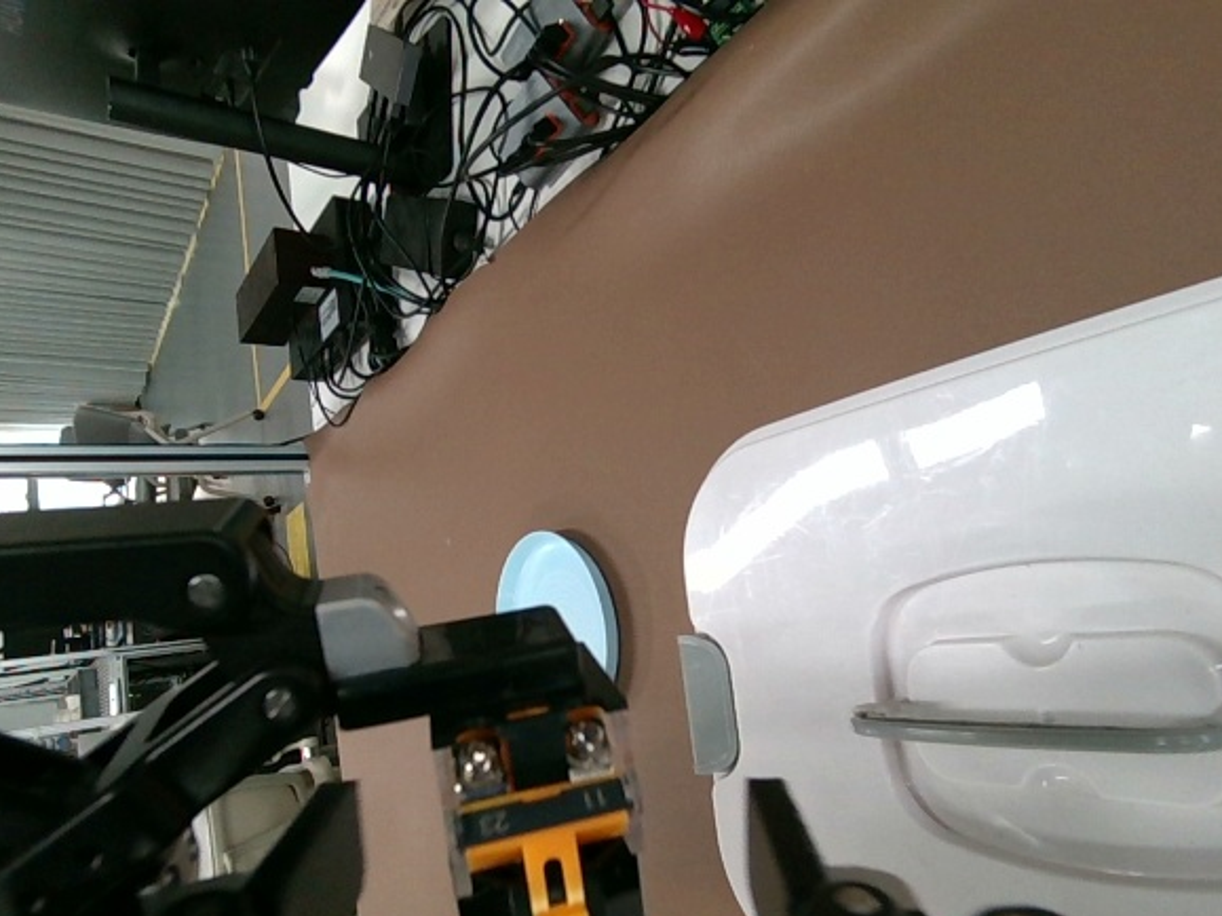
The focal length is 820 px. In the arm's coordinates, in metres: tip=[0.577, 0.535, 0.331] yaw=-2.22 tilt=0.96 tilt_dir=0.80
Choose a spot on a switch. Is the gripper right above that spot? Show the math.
Switch: pixel (541, 813)
Spot straight below the gripper: (1008, 681)
Offset right in the picture ≈ 0.021 m (measured in the arm's xy plane; from this camera angle, the point appears left of the landing spot)
Offset up in the picture ≈ 0.009 m (measured in the arm's xy plane; from this camera angle, the point appears below the landing spot)
Picture right, in the arm's axes = (cos(yaw), sin(yaw)) = (cos(-2.22), sin(-2.22)) = (-0.605, -0.797)
Picture up, in the arm's axes = (-sin(yaw), cos(yaw)) = (0.797, -0.605)
Move = offset right × picture right + offset up × picture up = 0.021 × (-0.605, -0.797) + 0.009 × (0.797, -0.605) = (-0.006, -0.022) m
Goal = tip + move = (0.577, 0.535) + (-0.006, -0.022) = (0.571, 0.513) m
Distance to move = √((-0.006)² + (-0.022)²) = 0.023 m
Lined up (within 0.02 m)? 0.023 ≥ 0.02, so no
